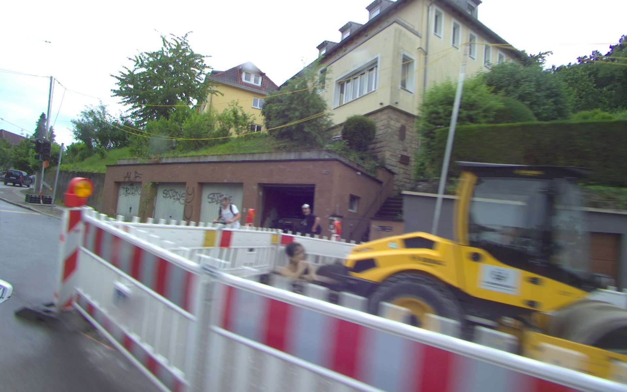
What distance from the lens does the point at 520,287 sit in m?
3.95

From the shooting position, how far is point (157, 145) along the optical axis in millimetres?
16357

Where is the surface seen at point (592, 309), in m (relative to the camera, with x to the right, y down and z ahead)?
(3.52, 1.28, 4.08)

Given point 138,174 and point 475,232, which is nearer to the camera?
point 475,232

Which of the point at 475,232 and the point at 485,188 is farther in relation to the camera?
the point at 485,188

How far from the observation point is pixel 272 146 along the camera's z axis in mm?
13079

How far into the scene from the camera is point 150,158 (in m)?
14.9

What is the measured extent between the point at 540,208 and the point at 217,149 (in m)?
12.9

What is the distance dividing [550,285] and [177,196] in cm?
1298

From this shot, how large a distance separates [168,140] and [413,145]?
1344cm

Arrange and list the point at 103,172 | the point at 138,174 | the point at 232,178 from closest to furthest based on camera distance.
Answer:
the point at 232,178, the point at 138,174, the point at 103,172

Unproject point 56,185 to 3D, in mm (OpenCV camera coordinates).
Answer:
(-15908, -1161, 19815)

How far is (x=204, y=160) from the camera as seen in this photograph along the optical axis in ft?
43.2

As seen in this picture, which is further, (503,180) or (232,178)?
(232,178)

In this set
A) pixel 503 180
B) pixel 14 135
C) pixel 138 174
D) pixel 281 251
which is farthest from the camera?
pixel 14 135

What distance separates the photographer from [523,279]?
3939 millimetres

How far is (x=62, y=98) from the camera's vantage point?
49.7 feet

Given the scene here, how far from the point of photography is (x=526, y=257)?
12.9ft

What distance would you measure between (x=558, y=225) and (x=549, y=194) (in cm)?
36

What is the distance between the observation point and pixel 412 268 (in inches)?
175

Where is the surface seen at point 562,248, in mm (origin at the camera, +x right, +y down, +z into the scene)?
(3141, 532, 4085)

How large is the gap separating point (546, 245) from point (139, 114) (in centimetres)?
3282

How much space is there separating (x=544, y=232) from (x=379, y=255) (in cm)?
205
